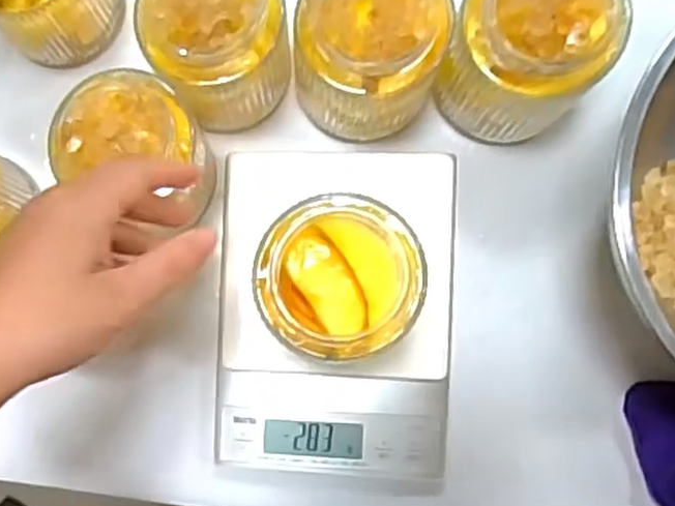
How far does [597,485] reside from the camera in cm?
49.9

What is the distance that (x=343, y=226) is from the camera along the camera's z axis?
37.4 cm

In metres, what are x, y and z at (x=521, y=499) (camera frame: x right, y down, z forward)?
(0.120, 0.164, 0.504)

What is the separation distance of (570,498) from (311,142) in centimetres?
29.2

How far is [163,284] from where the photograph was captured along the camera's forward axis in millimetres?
301

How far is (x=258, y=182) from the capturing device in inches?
19.08

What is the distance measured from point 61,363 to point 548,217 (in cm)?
34.5

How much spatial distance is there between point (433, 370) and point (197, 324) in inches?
6.19

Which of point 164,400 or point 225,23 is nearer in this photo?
point 225,23

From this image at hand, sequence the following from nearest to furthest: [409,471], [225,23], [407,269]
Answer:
[407,269] < [225,23] < [409,471]

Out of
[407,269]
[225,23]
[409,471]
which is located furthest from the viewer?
[409,471]

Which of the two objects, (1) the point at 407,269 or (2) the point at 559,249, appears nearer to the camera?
(1) the point at 407,269

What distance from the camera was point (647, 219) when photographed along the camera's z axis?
1.605ft

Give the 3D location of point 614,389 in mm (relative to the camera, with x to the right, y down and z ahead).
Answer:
(173, 89, 501)

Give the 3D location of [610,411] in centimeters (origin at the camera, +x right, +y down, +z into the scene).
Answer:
(17.1, 10.3, 50.1)

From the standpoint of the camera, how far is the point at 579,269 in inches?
20.08

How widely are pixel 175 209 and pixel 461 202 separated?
0.22 m

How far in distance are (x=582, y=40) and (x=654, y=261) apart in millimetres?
154

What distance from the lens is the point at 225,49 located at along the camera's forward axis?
418 millimetres

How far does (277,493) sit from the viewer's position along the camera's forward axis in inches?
19.21

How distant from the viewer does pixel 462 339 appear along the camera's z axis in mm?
515

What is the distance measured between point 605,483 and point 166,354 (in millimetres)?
297

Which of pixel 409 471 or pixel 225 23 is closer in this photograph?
pixel 225 23
